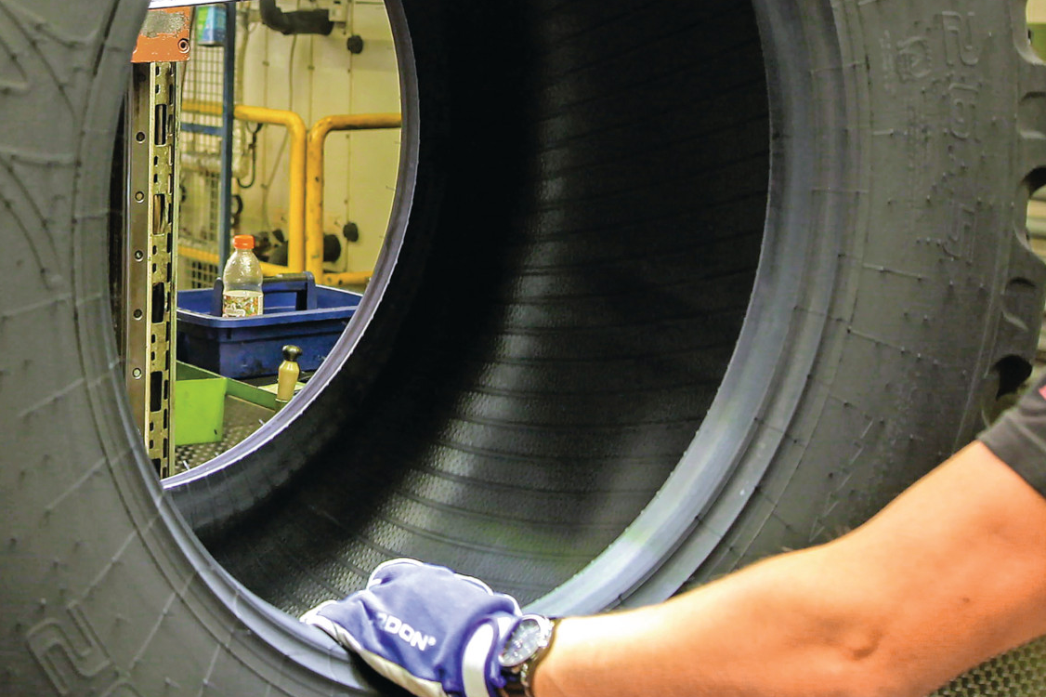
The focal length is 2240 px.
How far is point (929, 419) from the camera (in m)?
1.649
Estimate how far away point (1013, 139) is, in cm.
168.7
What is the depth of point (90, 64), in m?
1.302
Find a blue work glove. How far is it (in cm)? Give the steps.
Pixel: (427, 634)
Endpoints: (325, 603), (503, 673)
Apparent span = sqrt((503 - 325)**2 + (673 - 603)**2) = 191 px
Real span ~ 12.8 cm
Depth = focal length * real span / apparent span = 2240 * 12.8 / 191 = 150.1 cm
